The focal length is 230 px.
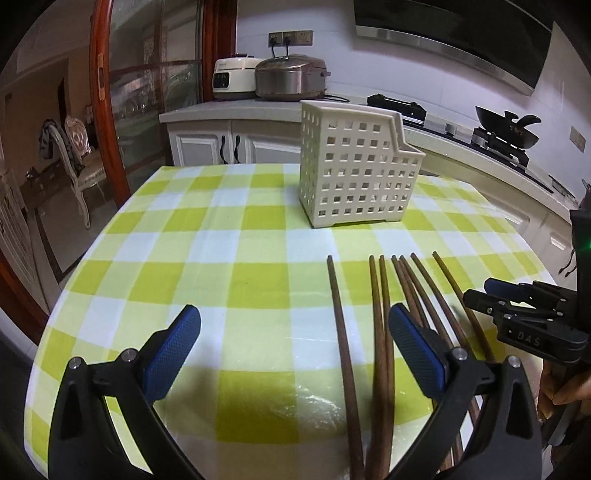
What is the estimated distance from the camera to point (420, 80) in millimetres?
752

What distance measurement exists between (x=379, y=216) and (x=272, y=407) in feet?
0.853

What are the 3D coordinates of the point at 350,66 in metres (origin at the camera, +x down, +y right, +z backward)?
(-0.877, 0.276, -0.856)

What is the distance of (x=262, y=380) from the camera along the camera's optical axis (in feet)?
0.473

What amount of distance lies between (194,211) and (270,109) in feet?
1.500

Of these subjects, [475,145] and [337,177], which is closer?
[337,177]

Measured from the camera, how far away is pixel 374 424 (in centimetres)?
11.6

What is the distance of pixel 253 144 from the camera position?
71.8 cm

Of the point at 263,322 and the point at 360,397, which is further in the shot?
the point at 263,322

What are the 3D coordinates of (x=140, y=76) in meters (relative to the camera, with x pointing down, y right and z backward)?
(-0.791, -0.733, -0.670)

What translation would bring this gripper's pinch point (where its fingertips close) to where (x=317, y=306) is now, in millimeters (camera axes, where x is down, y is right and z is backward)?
(22, 21, -68)

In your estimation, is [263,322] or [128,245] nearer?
[263,322]

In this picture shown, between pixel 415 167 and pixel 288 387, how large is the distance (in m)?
0.279

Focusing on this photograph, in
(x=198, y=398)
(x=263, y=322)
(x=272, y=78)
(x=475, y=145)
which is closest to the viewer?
(x=198, y=398)

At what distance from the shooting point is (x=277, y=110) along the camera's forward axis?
23.05 inches

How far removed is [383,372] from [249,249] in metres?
0.187

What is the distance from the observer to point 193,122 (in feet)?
2.445

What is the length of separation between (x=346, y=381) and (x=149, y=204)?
37.9cm

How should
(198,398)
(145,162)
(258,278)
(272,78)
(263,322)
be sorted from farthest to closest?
(145,162), (272,78), (258,278), (263,322), (198,398)

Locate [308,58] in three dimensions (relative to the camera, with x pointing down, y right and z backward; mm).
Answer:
(-742, 57, -692)

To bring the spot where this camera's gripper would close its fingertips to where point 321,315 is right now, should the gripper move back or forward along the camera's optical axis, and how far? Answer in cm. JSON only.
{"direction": "forward", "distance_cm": 6.1}

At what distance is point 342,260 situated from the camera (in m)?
0.246

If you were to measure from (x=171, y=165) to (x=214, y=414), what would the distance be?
1.325 m

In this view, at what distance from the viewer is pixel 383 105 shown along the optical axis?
2.106 feet

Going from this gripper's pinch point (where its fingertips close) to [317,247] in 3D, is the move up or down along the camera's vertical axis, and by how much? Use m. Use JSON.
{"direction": "up", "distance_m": 0.030}

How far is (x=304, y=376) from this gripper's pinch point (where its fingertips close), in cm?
6.7

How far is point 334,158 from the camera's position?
0.226 meters
